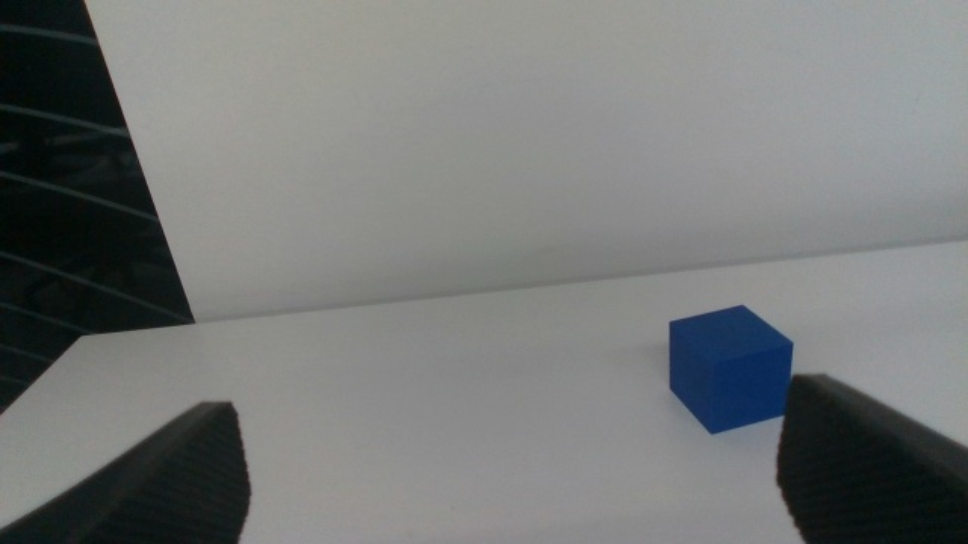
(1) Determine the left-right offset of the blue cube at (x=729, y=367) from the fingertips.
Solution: right: 13.4 cm
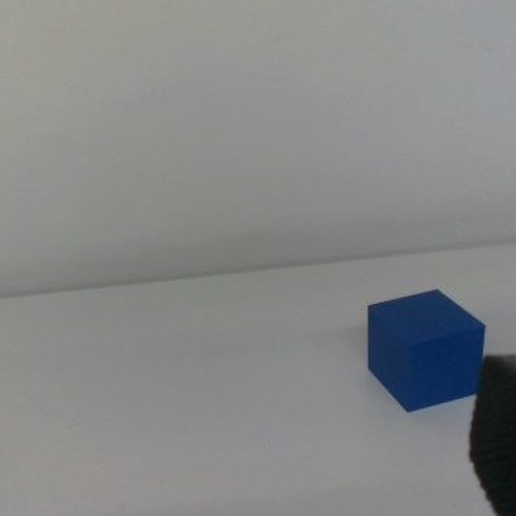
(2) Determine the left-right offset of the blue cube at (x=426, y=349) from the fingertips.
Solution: right: 13.5 cm
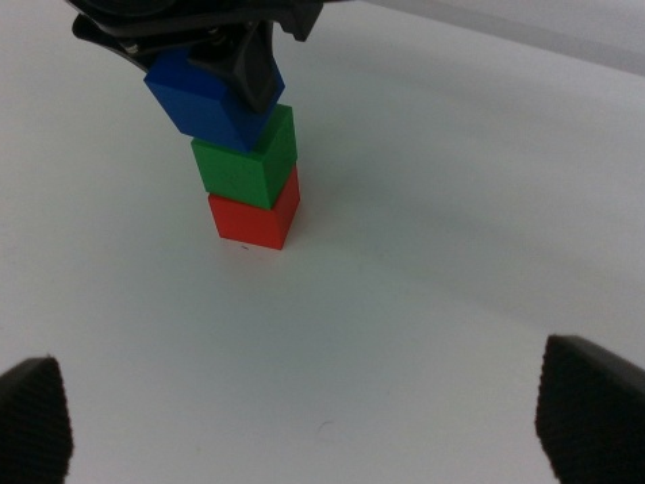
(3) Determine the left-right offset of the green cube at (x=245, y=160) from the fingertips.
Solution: left: 2.9 cm
